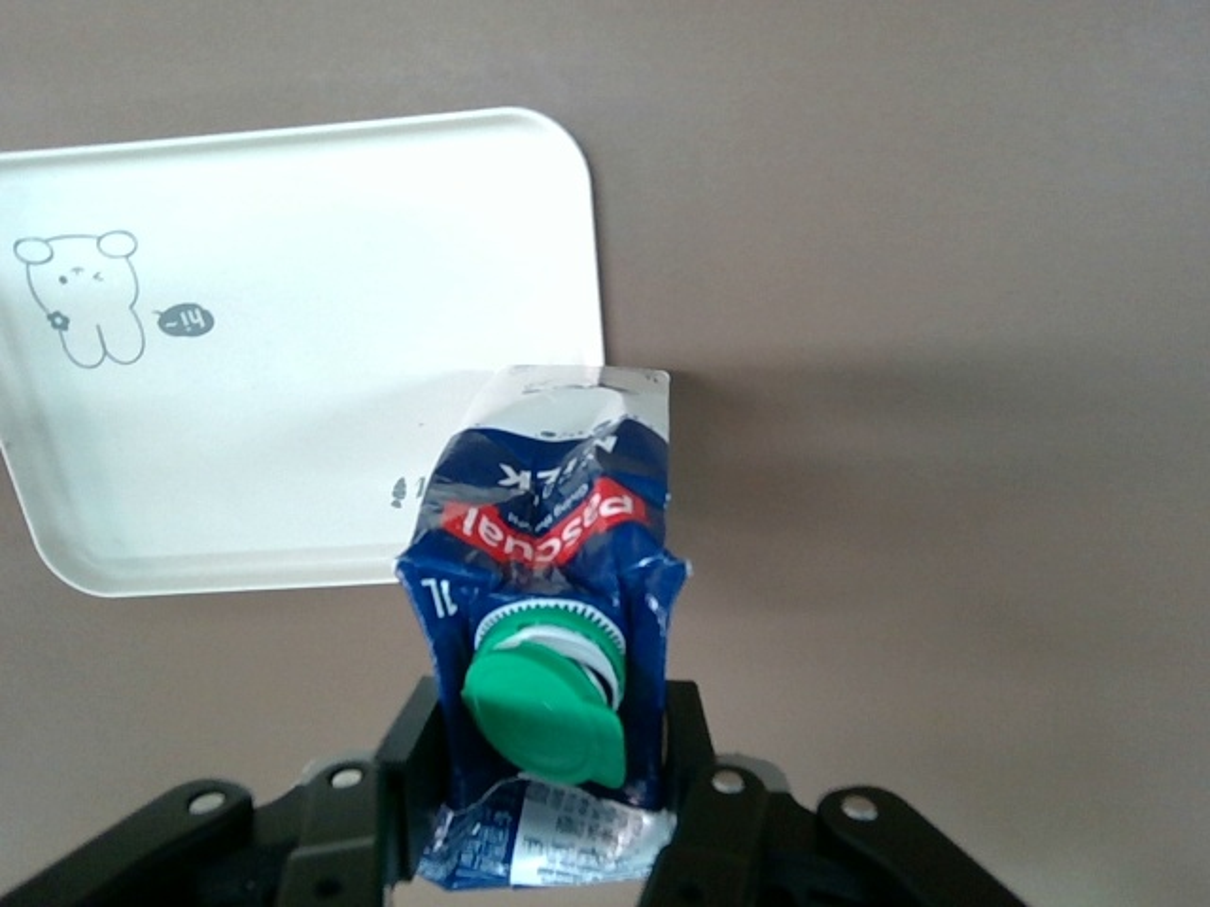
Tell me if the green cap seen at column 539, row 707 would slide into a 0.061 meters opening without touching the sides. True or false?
true
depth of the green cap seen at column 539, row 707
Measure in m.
Approximately 0.135 meters.
